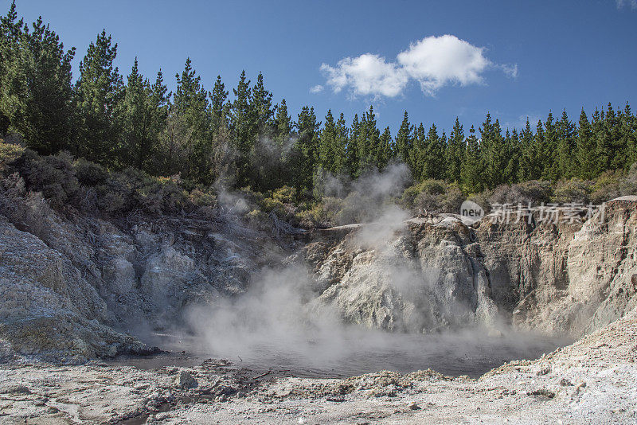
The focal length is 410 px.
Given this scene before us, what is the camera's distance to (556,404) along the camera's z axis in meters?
6.75

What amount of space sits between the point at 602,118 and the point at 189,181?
143 ft

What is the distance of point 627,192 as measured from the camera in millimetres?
21062

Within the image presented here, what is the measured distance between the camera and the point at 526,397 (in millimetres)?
7203

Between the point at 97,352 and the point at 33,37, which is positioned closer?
the point at 97,352

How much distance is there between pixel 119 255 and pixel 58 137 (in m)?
8.77

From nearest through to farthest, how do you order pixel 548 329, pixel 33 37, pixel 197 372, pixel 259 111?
pixel 197 372, pixel 548 329, pixel 33 37, pixel 259 111

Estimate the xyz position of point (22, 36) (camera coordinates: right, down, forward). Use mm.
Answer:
(-15182, -9052, 21234)

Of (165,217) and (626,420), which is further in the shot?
(165,217)

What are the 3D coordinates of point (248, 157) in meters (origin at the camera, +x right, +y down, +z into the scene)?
(-4.61, -3.66, 27.36)

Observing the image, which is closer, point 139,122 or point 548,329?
point 548,329

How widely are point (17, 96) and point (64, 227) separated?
877 centimetres

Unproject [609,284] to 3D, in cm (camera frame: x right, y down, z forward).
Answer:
(980, 243, 1394)

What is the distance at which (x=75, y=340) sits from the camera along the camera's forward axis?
945 centimetres

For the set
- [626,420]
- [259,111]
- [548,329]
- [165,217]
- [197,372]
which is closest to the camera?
[626,420]

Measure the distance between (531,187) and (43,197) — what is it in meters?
23.2

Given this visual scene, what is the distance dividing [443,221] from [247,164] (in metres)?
14.1

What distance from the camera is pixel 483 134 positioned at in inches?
1610

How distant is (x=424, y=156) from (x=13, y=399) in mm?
32739

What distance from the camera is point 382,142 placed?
35.2m

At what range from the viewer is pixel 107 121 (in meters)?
22.4

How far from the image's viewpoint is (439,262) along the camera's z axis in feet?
55.0

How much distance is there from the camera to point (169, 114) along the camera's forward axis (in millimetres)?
25453
